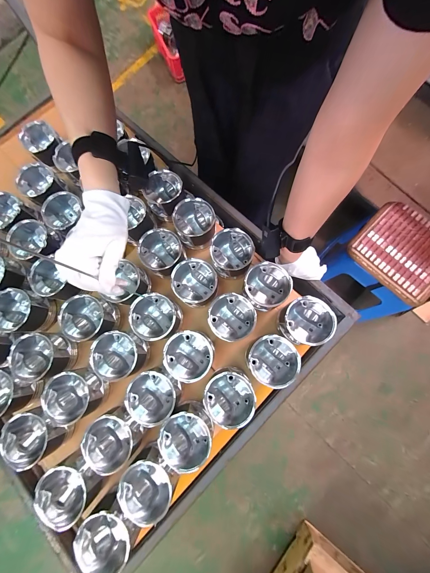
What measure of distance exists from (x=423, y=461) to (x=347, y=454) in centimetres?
32.1

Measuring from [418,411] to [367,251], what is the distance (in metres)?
0.891

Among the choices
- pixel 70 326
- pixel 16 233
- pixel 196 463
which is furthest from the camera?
pixel 16 233

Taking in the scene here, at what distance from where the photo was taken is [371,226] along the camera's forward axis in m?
0.750

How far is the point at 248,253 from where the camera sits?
1.563 feet

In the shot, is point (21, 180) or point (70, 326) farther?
point (21, 180)

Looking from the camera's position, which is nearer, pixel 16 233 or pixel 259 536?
pixel 16 233

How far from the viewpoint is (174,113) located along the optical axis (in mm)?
1352

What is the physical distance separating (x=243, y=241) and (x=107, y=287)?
29.1cm

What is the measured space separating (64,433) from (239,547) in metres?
1.064

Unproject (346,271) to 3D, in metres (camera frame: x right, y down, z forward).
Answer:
(0.491, -0.056, 0.828)

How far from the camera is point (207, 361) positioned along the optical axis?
45.9cm

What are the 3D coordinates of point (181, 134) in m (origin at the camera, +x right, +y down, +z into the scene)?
(-0.205, -0.929, 1.353)

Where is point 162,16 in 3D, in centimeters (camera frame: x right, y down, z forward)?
(-31.4, -160.8, 132.0)

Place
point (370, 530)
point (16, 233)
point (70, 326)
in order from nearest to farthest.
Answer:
1. point (70, 326)
2. point (16, 233)
3. point (370, 530)

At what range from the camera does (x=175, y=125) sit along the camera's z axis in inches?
53.56

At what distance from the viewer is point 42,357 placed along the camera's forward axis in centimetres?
47.5

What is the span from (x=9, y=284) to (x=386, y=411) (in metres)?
1.509

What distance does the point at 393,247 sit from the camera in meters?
0.731

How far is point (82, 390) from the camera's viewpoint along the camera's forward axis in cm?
42.2

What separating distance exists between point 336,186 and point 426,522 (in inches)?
56.30

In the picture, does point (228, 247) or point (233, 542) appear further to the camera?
point (233, 542)

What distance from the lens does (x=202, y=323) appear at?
20.19 inches
